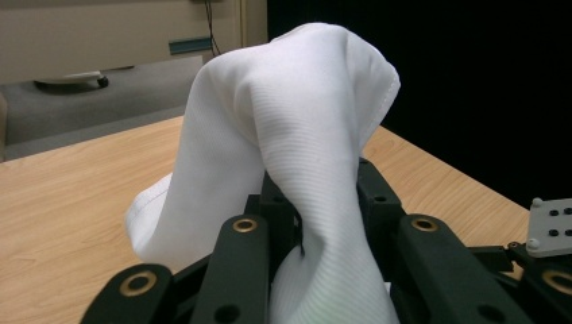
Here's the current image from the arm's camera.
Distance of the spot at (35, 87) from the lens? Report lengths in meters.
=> 1.764 m
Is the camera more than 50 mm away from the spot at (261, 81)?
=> Yes
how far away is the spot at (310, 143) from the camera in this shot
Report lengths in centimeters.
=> 7.6 cm
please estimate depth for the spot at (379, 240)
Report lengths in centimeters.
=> 8.0 cm
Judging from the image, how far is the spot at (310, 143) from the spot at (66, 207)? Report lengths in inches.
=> 14.0 in
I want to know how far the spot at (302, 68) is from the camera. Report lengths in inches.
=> 3.4 in
